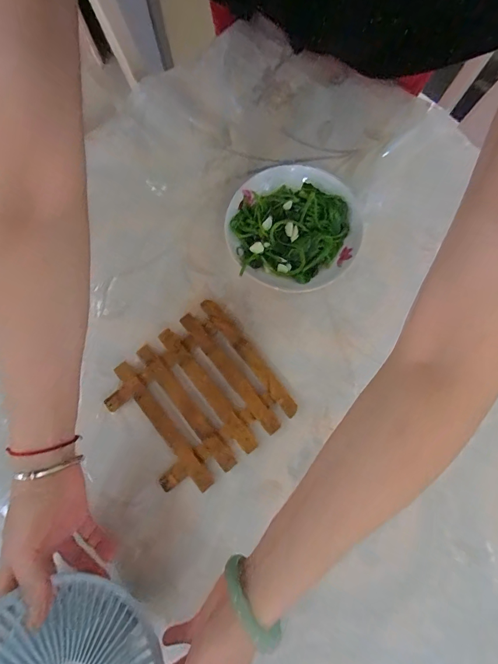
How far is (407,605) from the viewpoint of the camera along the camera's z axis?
14.31 inches

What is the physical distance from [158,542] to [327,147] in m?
0.550

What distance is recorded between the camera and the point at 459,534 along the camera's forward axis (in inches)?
15.08

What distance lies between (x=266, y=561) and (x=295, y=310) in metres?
0.271

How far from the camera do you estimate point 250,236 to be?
16.78 inches

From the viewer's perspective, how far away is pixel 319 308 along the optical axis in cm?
43.2

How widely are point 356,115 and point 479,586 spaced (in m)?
0.612

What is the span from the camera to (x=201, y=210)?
1.525 feet

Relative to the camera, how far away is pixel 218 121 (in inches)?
18.81

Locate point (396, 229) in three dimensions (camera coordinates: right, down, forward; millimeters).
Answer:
(202, -140, 455)

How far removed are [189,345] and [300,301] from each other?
0.151 metres

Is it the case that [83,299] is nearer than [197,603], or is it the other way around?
[83,299]

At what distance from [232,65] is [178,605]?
0.707 meters

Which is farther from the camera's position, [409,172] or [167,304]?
[409,172]

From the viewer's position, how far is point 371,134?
0.476 m

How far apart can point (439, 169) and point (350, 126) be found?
141 mm

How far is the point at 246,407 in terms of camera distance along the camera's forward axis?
395 millimetres

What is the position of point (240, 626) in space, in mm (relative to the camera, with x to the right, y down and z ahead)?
(-6, 212, 240)

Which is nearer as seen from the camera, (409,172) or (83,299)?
(83,299)

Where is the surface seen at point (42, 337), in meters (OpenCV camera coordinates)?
(-0.174, 0.005, 0.281)

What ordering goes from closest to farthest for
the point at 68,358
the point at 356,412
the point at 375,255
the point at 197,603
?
the point at 356,412
the point at 68,358
the point at 197,603
the point at 375,255

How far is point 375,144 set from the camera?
0.471m

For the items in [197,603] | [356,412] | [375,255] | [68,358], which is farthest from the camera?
[375,255]
